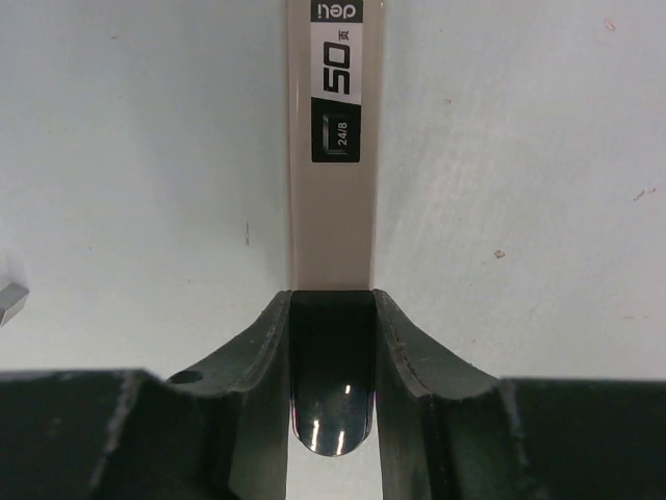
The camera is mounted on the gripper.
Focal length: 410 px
- Estimate the camera's range to point (41, 263).
- 6.8 in
- depth from camera for point (204, 308)
- 7.2 in
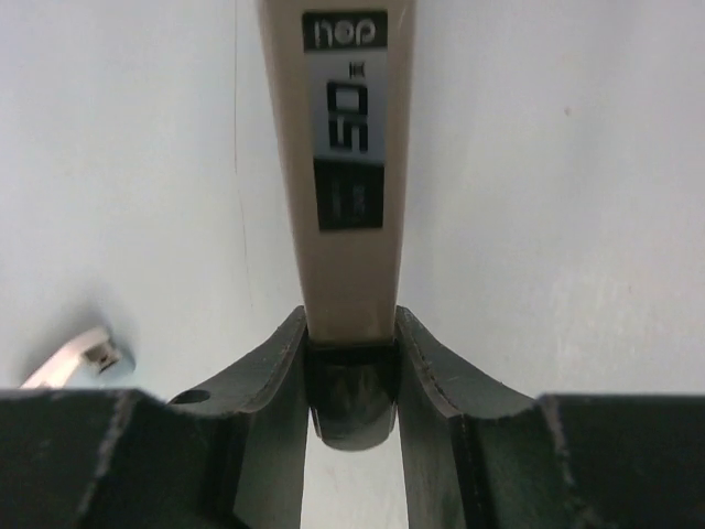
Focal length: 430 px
- Estimate the camera's range to point (369, 441).
- 5.6 in
- depth from camera for point (550, 348)
- 7.9 in
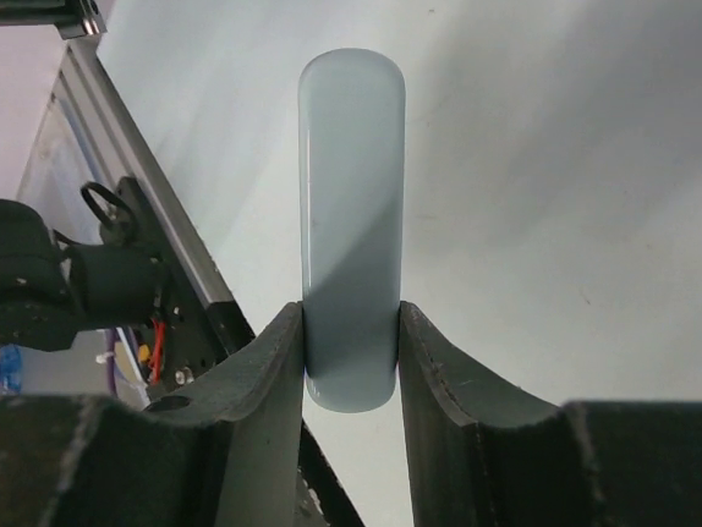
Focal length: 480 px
- Estimate the camera's range to point (191, 325).
- 13.7 in
- depth from camera for point (17, 102)
- 20.2 in
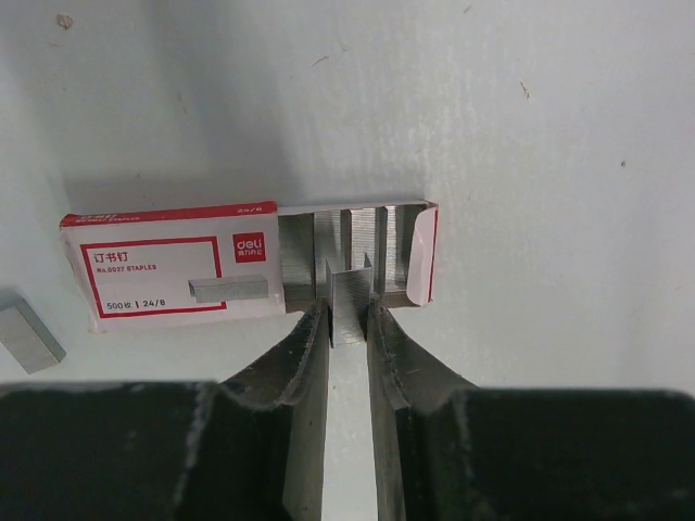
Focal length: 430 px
- Estimate the camera's range to point (599, 157).
- 6.1 in
- depth from camera for point (269, 417)
- 1.7 in
